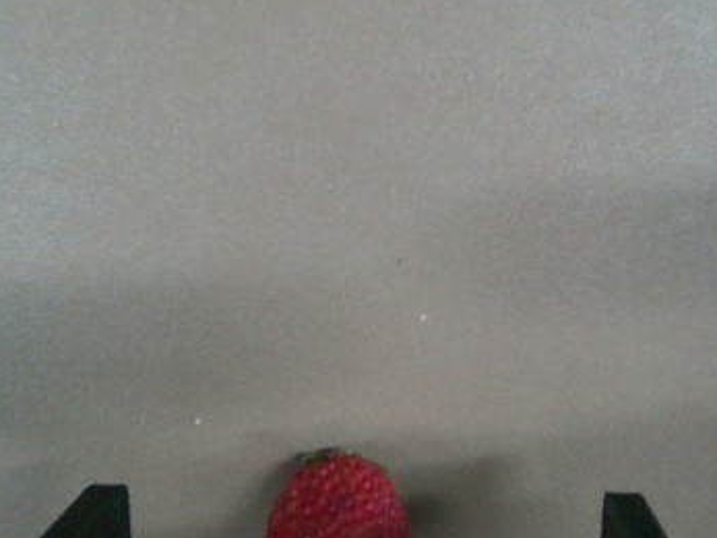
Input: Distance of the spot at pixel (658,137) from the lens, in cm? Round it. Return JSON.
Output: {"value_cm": 18}
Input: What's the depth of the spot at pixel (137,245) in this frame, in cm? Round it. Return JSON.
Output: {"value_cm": 19}
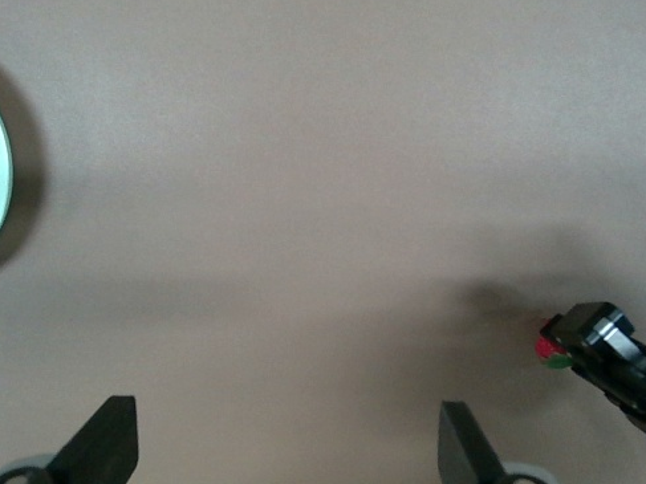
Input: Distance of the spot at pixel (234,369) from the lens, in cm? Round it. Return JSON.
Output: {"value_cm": 42}
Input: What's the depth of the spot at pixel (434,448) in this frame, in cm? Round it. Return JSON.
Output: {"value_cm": 43}
